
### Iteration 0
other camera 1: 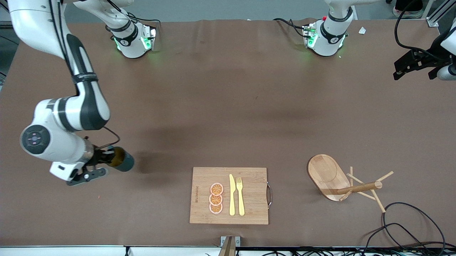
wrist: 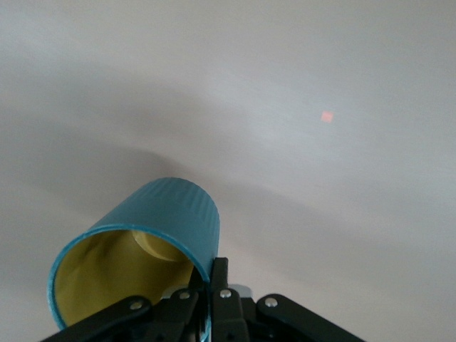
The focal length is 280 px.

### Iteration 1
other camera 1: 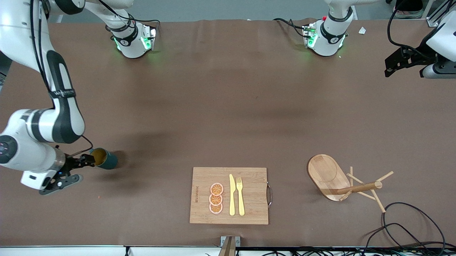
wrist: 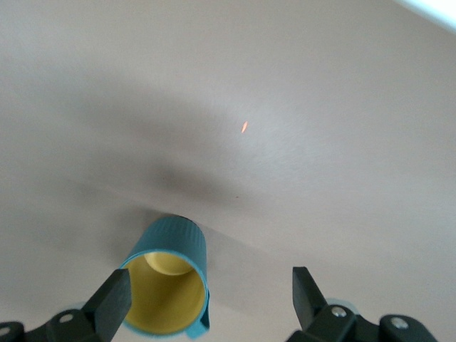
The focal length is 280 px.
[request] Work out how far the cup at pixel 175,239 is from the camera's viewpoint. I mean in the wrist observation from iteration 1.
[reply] 25.2 cm
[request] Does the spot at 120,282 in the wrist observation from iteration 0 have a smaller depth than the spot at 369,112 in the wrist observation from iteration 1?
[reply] yes
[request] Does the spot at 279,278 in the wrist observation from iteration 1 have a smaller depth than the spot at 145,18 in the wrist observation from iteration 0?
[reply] no
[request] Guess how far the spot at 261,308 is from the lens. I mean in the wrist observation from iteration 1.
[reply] 33.3 cm
